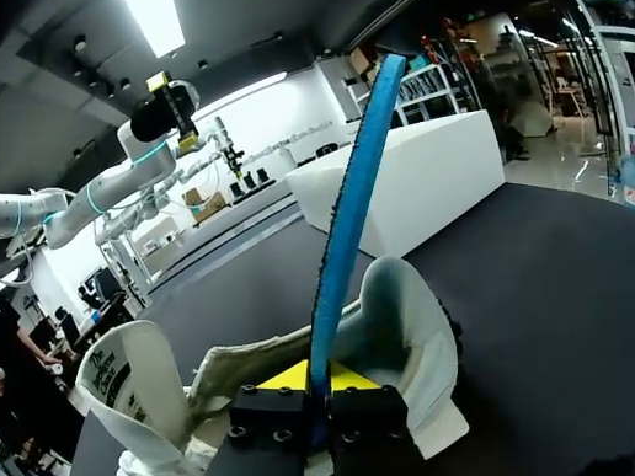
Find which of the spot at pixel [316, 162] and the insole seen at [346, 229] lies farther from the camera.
the spot at pixel [316, 162]

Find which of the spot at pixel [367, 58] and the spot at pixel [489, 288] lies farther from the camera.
the spot at pixel [367, 58]

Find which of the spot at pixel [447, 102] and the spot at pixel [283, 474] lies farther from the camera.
the spot at pixel [447, 102]

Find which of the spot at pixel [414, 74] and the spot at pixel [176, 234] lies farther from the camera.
the spot at pixel [176, 234]

